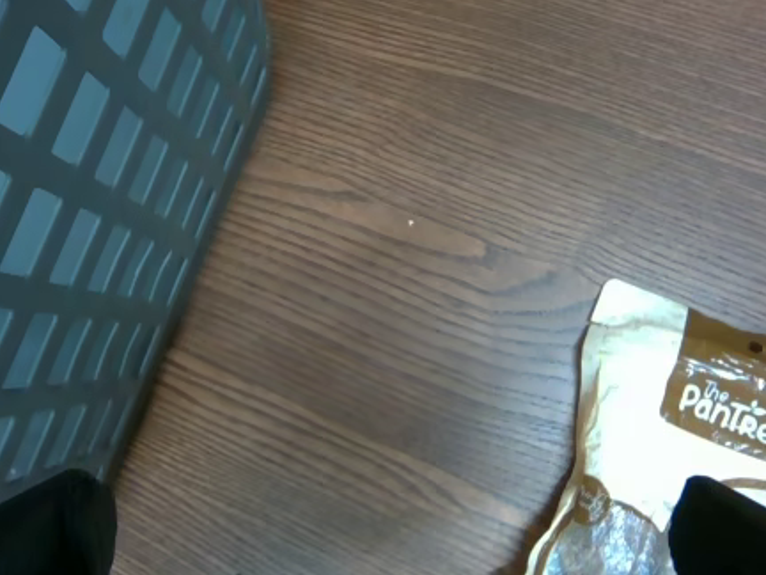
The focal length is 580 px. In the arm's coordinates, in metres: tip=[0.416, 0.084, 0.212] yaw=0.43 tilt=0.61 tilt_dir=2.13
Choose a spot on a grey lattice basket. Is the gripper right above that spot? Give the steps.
Grey lattice basket: at (38, 109)
Going straight down, the gripper lands at: (414, 424)
Error right in the picture ≈ -0.095 m
Error up in the picture ≈ 0.091 m
Picture right, in the arm's axes = (cos(yaw), sin(yaw)) = (cos(0.43), sin(0.43)) = (0.909, 0.417)
Picture up, in the arm's axes = (-sin(yaw), cos(yaw)) = (-0.417, 0.909)
Move = error right · picture right + error up · picture up = -0.095 · (0.909, 0.417) + 0.091 · (-0.417, 0.909) = (-0.124, 0.043) m
New position = tip + move = (0.416, 0.084) + (-0.124, 0.043) = (0.292, 0.127) m
Length of the move = √((-0.124)² + 0.043²) = 0.131 m
Lined up (within 0.02 m)? 0.131 ≥ 0.02, so no
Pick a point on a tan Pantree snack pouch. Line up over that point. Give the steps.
Tan Pantree snack pouch: at (720, 401)
Going straight down, the gripper lands at: (414, 424)
Error right in the picture ≈ 0.149 m
Error up in the picture ≈ 0.014 m
Picture right, in the arm's axes = (cos(yaw), sin(yaw)) = (cos(0.43), sin(0.43)) = (0.909, 0.417)
Picture up, in the arm's axes = (-sin(yaw), cos(yaw)) = (-0.417, 0.909)
Move = error right · picture right + error up · picture up = 0.149 · (0.909, 0.417) + 0.014 · (-0.417, 0.909) = (0.130, 0.075) m
New position = tip + move = (0.416, 0.084) + (0.130, 0.075) = (0.546, 0.159) m
Length of the move = √(0.130² + 0.075²) = 0.150 m
Lined up already (within 0.02 m)? 0.150 ≥ 0.02, so no
